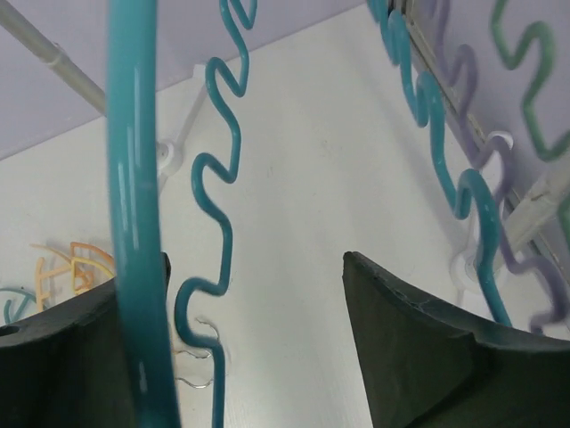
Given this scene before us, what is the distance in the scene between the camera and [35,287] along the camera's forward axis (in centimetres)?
60.8

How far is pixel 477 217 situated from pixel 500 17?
8.91 inches

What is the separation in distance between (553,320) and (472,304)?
8.9cm

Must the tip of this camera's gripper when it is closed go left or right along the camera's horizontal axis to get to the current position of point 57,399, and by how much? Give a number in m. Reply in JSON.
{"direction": "left", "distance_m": 0.029}

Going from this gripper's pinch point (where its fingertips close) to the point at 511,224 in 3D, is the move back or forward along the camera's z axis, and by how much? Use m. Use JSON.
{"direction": "forward", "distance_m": 0.173}

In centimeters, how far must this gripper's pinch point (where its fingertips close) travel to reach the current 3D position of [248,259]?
40.9

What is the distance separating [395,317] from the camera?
95 millimetres

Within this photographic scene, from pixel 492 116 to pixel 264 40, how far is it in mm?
387

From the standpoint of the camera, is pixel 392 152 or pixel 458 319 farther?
pixel 392 152

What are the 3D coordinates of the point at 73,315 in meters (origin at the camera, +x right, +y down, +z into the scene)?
(-0.047, 0.023, 0.082)

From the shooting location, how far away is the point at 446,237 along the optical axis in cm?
51.0

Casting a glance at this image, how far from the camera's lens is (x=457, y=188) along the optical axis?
52.5 cm

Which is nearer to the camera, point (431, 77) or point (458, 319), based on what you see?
point (458, 319)

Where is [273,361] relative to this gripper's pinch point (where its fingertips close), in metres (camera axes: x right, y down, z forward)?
(-0.003, 0.174, 0.348)

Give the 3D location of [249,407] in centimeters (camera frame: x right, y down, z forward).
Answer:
(-4.5, 24.6, 48.4)

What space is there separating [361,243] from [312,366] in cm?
17.1

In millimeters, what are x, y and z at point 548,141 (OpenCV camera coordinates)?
(294, -81, 450)

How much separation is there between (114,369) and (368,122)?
1.820ft

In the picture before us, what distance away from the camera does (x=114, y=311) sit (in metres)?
0.090

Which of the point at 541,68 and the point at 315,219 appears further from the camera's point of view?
the point at 315,219

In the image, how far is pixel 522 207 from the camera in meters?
0.293

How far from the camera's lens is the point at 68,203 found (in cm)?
65.3

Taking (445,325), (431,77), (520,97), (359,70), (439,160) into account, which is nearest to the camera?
(445,325)

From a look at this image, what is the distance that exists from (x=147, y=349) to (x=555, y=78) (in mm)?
469

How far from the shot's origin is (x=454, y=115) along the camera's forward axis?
574 mm

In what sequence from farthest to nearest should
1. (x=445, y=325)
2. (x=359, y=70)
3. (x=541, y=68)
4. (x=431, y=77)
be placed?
(x=359, y=70), (x=431, y=77), (x=541, y=68), (x=445, y=325)

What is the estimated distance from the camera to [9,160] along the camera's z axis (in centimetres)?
71.9
